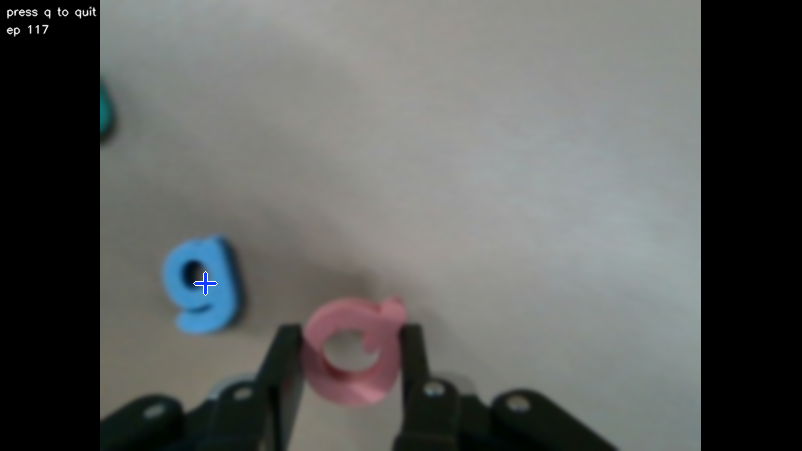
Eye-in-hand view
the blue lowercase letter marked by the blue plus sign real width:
26 mm
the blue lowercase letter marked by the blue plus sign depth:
180 mm
